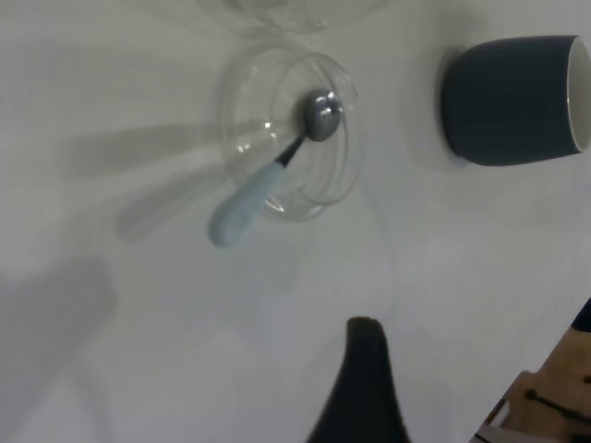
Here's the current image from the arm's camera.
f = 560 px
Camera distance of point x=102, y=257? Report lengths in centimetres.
Point x=102, y=257 is at a depth of 21.6 centimetres.
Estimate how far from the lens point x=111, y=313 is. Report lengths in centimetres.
Along the camera's viewing axis, point x=111, y=313 is 21.9 centimetres out.
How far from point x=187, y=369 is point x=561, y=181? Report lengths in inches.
The straight-line distance between point x=561, y=181 and point x=187, y=369 is 21.9 inches.
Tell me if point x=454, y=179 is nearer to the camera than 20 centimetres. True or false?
False.
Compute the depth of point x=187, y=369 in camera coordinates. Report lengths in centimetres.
The depth of point x=187, y=369 is 24.8 centimetres.
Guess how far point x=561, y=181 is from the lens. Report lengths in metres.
From where the picture was taken, point x=561, y=181 is about 0.664 metres away.
